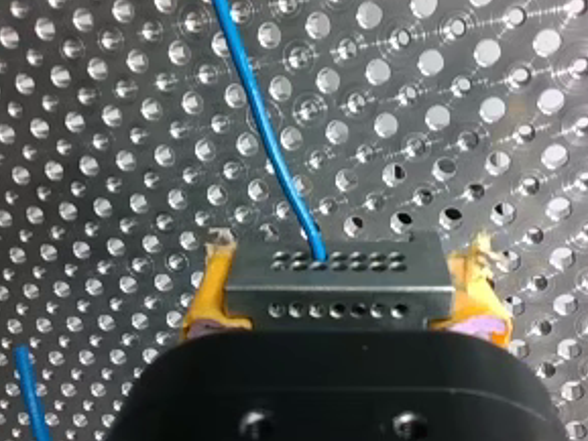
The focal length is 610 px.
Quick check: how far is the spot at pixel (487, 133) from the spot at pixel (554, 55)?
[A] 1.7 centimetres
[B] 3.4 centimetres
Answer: [B]
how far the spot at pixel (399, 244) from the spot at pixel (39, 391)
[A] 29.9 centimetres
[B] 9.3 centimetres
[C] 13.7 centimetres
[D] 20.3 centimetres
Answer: [A]
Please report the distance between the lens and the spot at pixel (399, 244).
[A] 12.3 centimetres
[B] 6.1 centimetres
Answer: [A]
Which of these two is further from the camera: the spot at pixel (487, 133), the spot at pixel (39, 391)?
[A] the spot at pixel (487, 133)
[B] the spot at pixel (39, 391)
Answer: [B]
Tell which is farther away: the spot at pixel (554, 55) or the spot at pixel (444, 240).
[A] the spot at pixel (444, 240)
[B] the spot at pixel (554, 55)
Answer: [A]
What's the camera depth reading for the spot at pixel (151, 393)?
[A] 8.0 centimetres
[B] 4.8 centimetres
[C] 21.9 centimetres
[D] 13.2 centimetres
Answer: [A]
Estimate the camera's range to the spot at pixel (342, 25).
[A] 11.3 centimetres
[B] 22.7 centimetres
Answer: [B]
